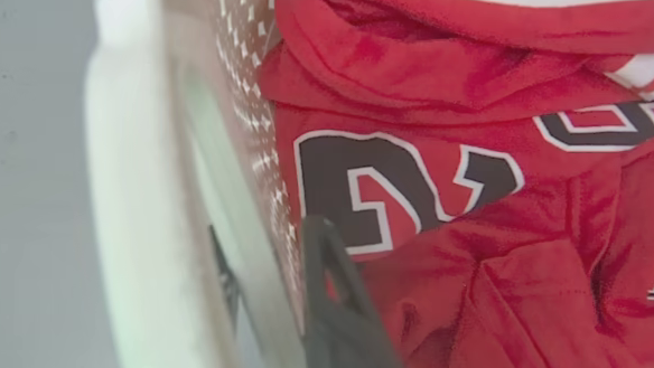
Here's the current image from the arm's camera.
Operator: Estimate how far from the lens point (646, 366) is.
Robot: Its depth is about 21.3 centimetres.
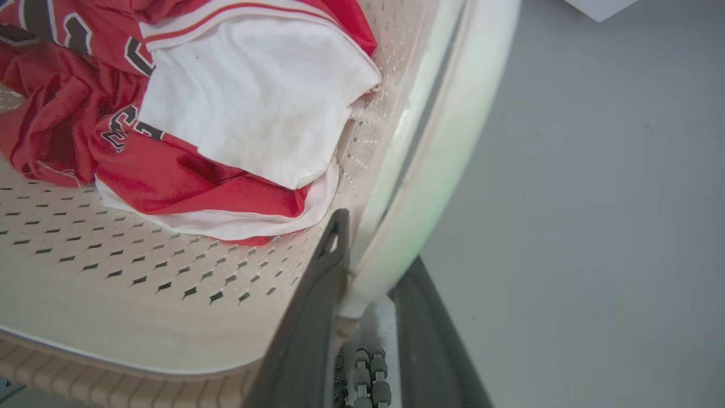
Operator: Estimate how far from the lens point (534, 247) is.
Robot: Its depth is about 38.2 centimetres.
